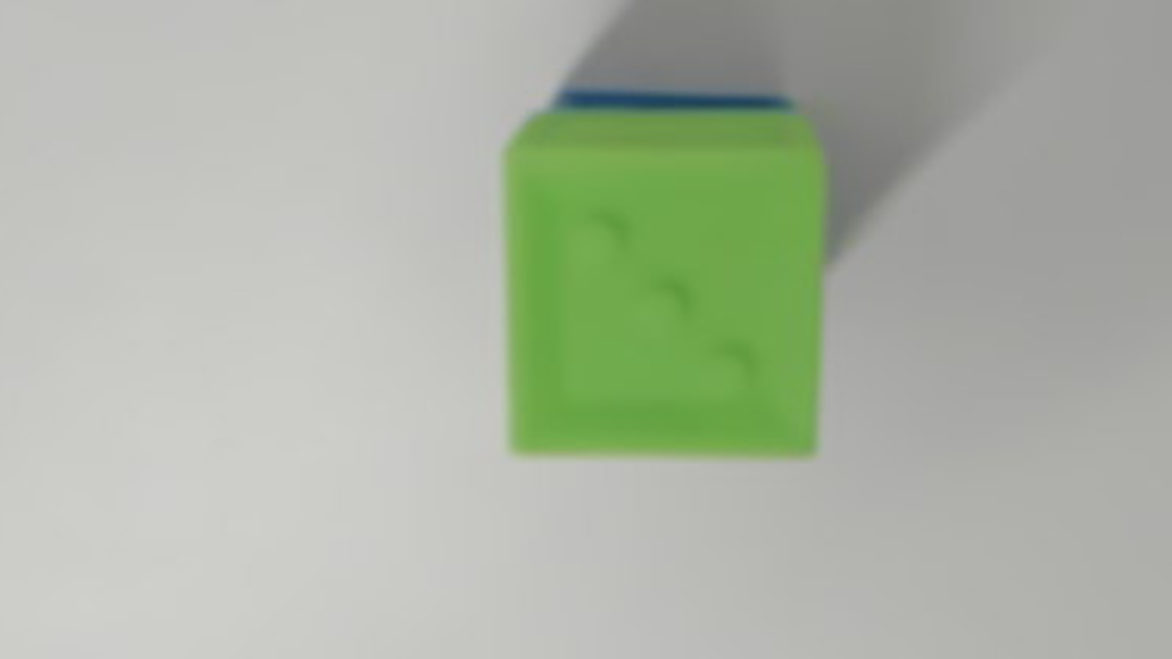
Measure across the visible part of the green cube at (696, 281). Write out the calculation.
True size ≈ 5.2 cm
Opposite edges: (511, 281), (819, 281)
Size in the image = 819 - 511 = 308 px
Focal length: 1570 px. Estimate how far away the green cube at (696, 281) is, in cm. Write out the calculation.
Distance from the camera = focal length · true size / size in the image = 1570 · 5.2 / 308 = 26.5 cm
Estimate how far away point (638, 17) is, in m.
0.355
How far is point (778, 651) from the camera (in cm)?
40.1
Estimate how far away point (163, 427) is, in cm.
38.5
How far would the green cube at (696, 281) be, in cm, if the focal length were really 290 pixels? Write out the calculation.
Distance from the camera = focal length · true size / size in the image = 290 · 5.2 / 308 = 4.9 cm
